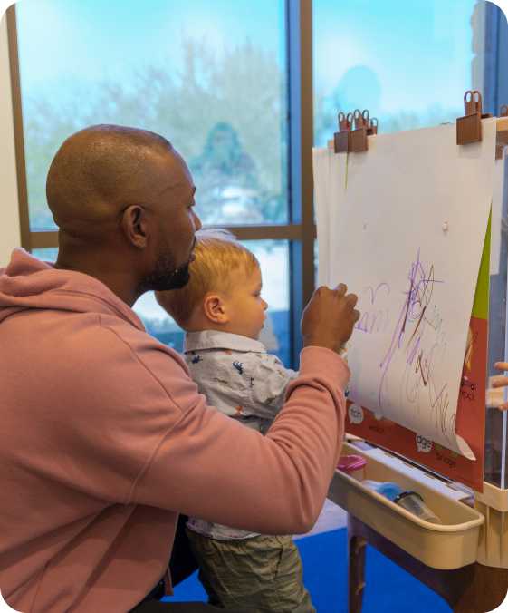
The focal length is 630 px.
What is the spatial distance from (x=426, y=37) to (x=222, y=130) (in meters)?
1.06

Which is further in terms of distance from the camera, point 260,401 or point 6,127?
point 6,127

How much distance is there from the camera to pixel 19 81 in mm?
2105

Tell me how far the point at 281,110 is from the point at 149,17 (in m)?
0.67

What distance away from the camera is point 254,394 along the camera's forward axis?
1.10 metres

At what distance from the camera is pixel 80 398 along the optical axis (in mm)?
706

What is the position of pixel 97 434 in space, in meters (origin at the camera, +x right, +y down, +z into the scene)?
(-0.18, 0.14, 0.71)

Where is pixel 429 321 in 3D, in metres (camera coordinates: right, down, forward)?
(0.29, 0.02, 1.04)

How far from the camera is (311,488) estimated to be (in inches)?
31.7

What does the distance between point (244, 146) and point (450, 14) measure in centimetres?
117

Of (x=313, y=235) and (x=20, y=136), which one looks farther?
(x=313, y=235)

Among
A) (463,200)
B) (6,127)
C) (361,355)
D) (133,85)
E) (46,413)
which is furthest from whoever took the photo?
(133,85)

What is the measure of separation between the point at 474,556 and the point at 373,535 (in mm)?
261

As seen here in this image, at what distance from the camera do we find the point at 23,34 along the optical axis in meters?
2.28

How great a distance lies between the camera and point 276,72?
2768 millimetres

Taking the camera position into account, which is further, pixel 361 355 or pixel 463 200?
pixel 361 355

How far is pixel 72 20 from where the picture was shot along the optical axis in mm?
2379

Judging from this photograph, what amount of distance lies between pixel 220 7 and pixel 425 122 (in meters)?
1.08

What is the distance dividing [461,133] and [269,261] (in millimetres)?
1918

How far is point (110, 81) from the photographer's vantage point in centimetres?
248

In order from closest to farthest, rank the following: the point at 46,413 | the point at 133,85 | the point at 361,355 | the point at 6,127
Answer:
1. the point at 46,413
2. the point at 361,355
3. the point at 6,127
4. the point at 133,85

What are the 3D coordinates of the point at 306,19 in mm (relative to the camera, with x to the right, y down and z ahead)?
(210, -1144, 2527)

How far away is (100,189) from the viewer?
818mm
